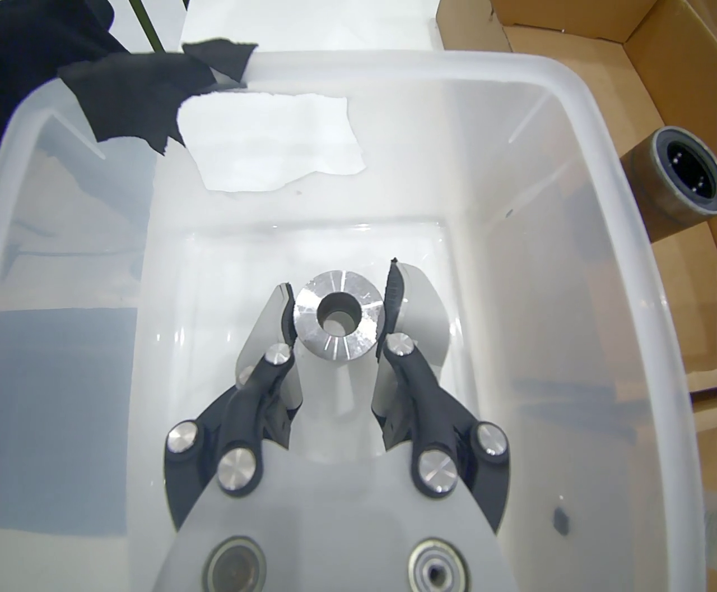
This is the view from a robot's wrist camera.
What distance is the spot at (x=629, y=452) from the camera at?
3 inches
Tell me if the spot at (x=549, y=543) is farther away than the spot at (x=148, y=258). (yes/no)
no
How far does the camera sit from the spot at (x=548, y=244)?
4 inches
